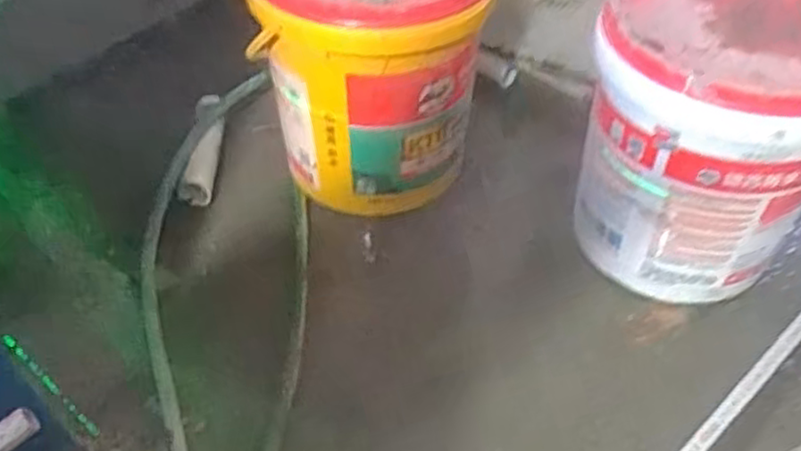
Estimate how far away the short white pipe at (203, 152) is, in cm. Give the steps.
Edge pixels: (218, 95), (191, 206)
Physical span ≈ 17.7 cm
Span in the image = √((218 − 191)² + (206 − 95)²) = 114 px
Focal length ≈ 700 px
Distance = focal length × physical span ÷ span in the image = 700 × 17.7 ÷ 114 = 108.7 cm
